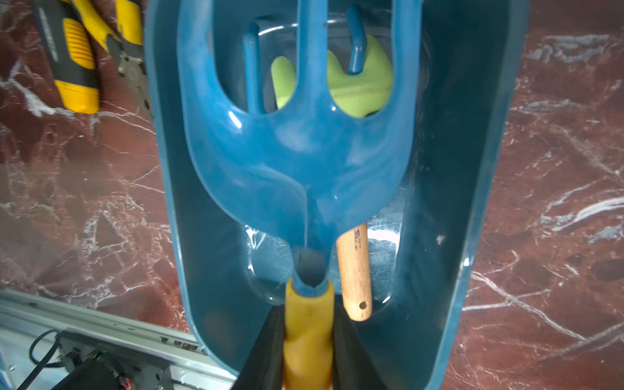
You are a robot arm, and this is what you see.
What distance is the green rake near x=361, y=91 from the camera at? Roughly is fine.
Maybe 13 centimetres.
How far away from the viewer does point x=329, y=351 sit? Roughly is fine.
Point x=329, y=351 sits about 8 centimetres away.
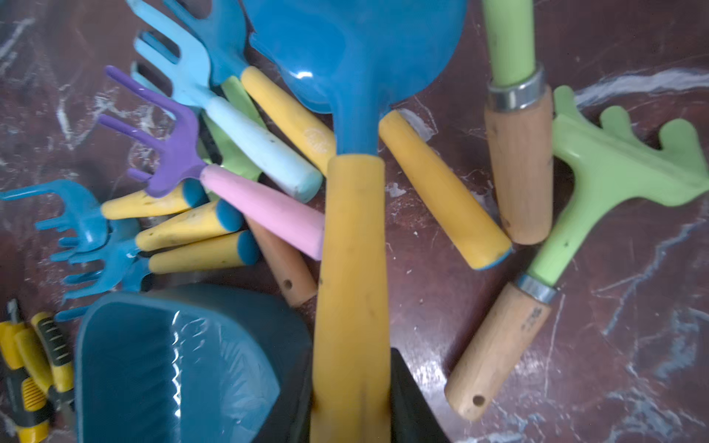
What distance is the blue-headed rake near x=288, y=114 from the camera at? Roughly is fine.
Maybe 17 centimetres.
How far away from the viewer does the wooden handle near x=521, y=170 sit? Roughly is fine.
The wooden handle near x=521, y=170 sits about 12 centimetres away.
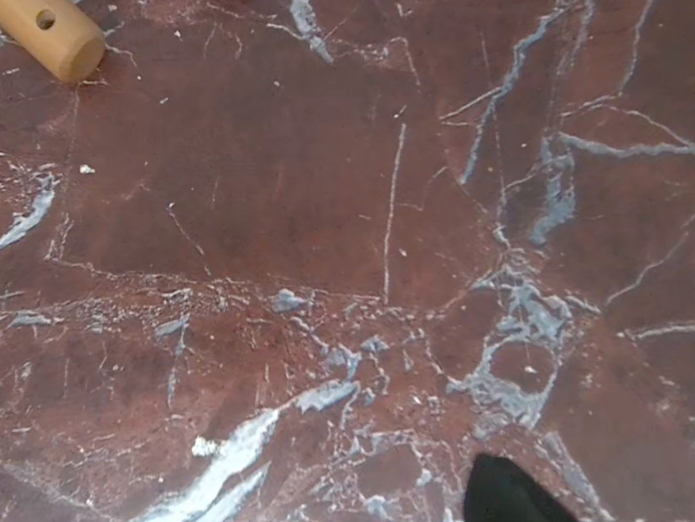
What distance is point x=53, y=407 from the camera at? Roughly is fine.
Maybe 19 centimetres.
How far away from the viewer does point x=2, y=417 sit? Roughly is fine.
Point x=2, y=417 sits about 19 centimetres away.
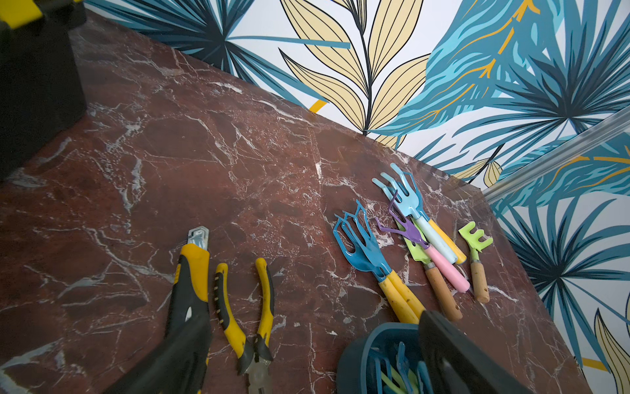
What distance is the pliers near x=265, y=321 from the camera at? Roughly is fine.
Maybe 23 centimetres.
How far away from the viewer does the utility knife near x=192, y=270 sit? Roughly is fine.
The utility knife near x=192, y=270 sits about 22 centimetres away.
